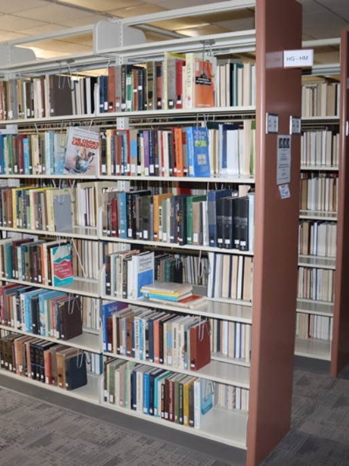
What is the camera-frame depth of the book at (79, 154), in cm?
353.5
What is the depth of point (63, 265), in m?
3.795
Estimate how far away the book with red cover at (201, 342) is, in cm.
315.6
